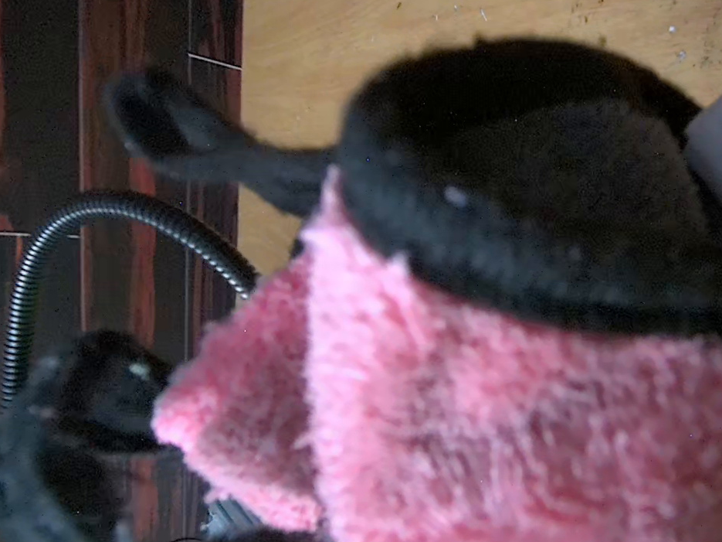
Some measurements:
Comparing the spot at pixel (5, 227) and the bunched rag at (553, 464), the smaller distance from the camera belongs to the bunched rag at (553, 464).
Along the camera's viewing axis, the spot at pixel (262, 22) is 26.7 inches out.
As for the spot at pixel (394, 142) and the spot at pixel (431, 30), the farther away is the spot at pixel (431, 30).
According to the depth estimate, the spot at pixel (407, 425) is 2.1 inches from the camera.
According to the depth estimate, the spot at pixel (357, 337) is 2.1 inches from the camera.
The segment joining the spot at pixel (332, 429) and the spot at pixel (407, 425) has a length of 0.3 inches.
